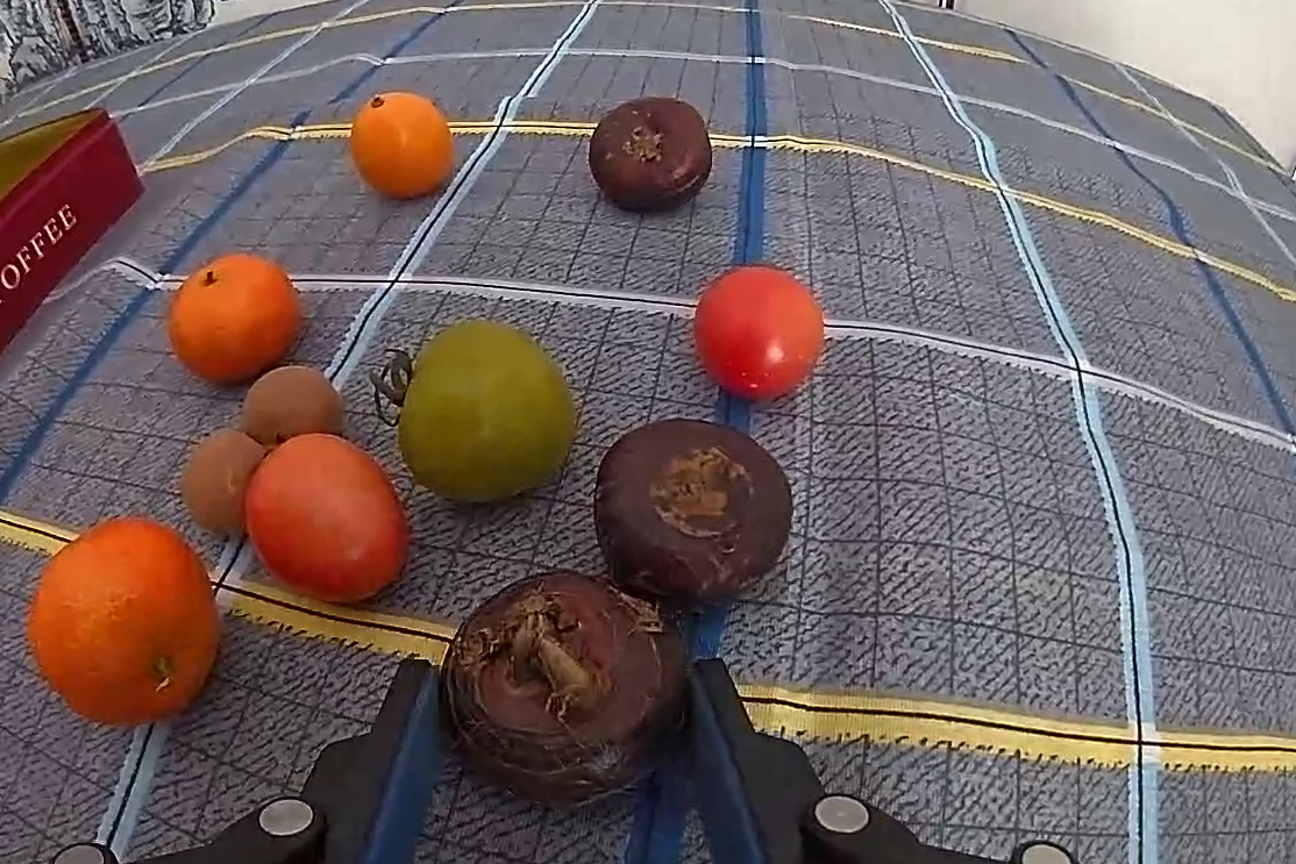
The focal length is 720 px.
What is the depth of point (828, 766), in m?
0.115
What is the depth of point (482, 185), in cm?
24.4
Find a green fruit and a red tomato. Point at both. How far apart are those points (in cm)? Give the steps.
Green fruit: pixel (489, 407), depth: about 13.5 cm
Red tomato: pixel (327, 522), depth: about 12.7 cm
Gap across the image: about 3.7 cm
Depth gap = 13.5 - 12.7 = 0.8 cm
Distance = sqrt(gap across the image^2 + depth gap^2) = sqrt(3.7^2 + 0.8^2) = 3.8 cm
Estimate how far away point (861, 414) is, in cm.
16.4
